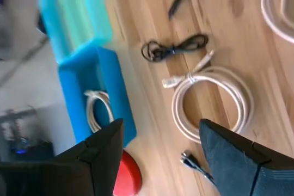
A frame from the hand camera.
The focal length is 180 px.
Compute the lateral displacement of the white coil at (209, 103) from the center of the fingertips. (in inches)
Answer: 4.4 in right
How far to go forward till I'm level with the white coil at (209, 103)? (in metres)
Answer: 0.218 m
